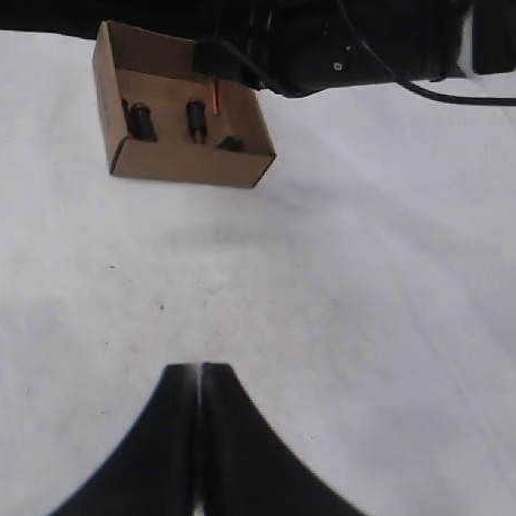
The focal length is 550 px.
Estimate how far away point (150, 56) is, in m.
0.591
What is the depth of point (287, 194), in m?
0.576
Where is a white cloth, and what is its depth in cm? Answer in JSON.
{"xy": [374, 314], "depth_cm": 52.5}
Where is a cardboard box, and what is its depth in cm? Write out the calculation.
Pixel: (178, 112)
Endpoints: (97, 98), (260, 111)
Apparent span = √((260 − 97)² + (111 − 98)²) = 164 px
Physical span ≈ 16.0 cm
Depth = focal length × physical span / apparent span = 550 × 16.0 / 164 = 53.7 cm
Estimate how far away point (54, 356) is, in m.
0.388
